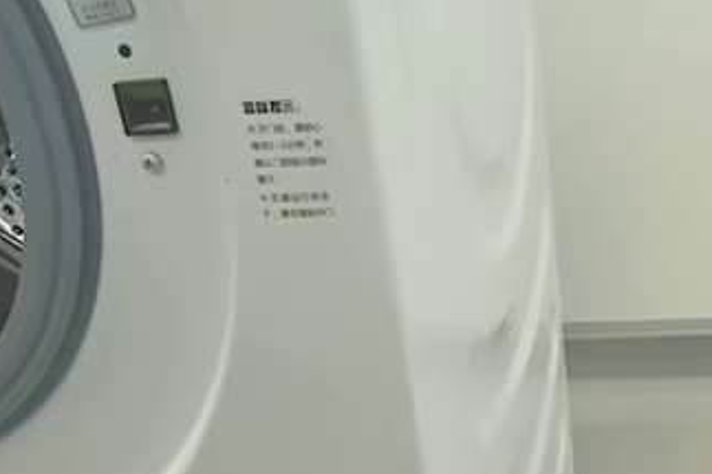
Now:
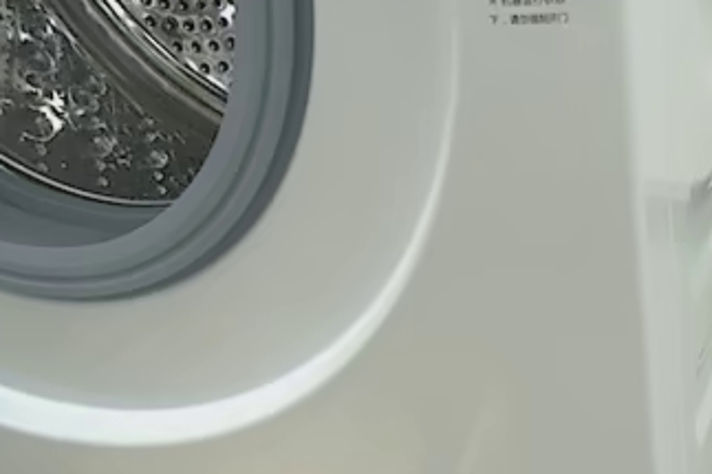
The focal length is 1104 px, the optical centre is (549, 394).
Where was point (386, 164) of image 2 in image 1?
[177, 337]
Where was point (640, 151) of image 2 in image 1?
[407, 322]
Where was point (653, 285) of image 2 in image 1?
[430, 440]
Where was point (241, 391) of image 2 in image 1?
out of view
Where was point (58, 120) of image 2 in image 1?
out of view
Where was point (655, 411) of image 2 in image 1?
out of view
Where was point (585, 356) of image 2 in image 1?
out of view
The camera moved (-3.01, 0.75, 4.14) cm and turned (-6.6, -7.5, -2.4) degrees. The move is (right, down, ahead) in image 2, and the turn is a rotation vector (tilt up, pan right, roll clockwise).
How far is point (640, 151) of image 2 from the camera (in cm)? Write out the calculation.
Match in image 1: (407, 322)
Lens distortion: small
Corrected for the turn = (407, 322) rotated by (6.6, 7.5, 2.4) degrees = (557, 191)
Shift in x = 557 - 640 = -83 px
Pixels from centre = 557 - 549 = 8 px
Depth = (focal length * move right - pixels from centre * move ahead) / shift = (1104 * (-3.01) - 8 * 4.14) / (-83) = (-3323.04 - 33.12) / (-83) = -3356.16 / (-83) = 40.4 cm
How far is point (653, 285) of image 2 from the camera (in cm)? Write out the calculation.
Match in image 1: (430, 440)
Lens distortion: small
Corrected for the turn = (430, 440) rotated by (6.6, 7.5, 2.4) degrees = (576, 311)
Shift in x = 576 - 653 = -77 px
Pixels from centre = 576 - 549 = 27 px
Depth = (focal length * move right - pixels from centre * move ahead) / shift = (1104 * (-3.01) - 27 * 4.14) / (-77) = (-3323.04 - 111.78) / (-77) = -3434.82 / (-77) = 44.6 cm
